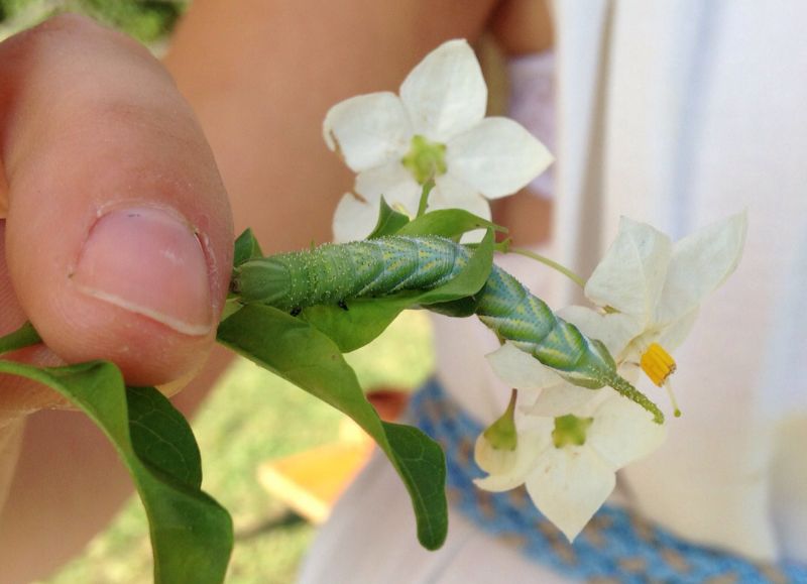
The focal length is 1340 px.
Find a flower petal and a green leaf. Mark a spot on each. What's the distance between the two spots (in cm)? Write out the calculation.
Flower petal: pixel (701, 265), depth: about 13.1 cm
Green leaf: pixel (345, 395), depth: about 12.0 cm
Offset across the image: about 3.6 cm
Depth offset = 13.1 - 12.0 = 1.1 cm
Straight-line distance = sqrt(offset across the image^2 + depth offset^2) = sqrt(3.6^2 + 1.1^2) = 3.8 cm
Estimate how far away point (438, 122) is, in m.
0.160
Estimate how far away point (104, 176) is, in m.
0.133
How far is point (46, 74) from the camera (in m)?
0.153
